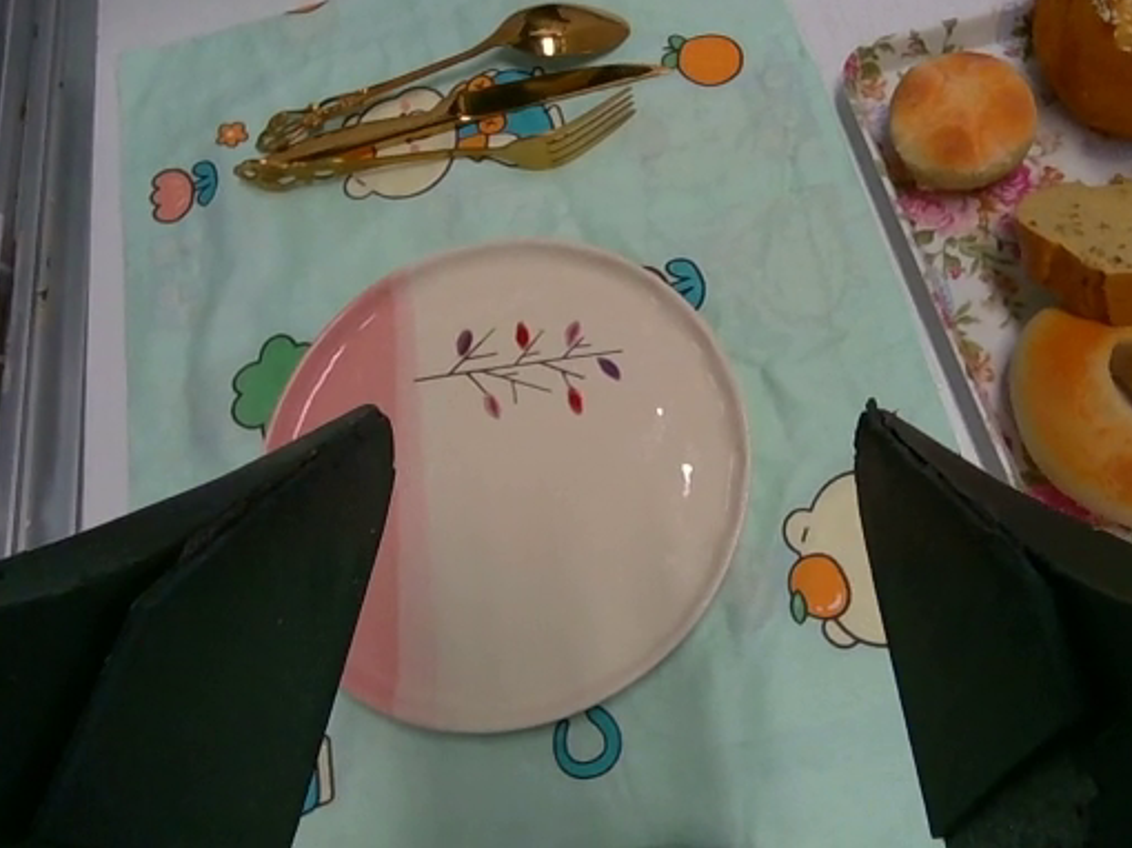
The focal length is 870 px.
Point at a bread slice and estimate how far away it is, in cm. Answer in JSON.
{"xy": [1126, 251], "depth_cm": 32.6}
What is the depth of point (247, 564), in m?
0.094
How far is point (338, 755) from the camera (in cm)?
33.4
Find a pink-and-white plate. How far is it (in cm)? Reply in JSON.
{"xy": [558, 396], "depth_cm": 37.8}
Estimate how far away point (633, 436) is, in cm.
36.8
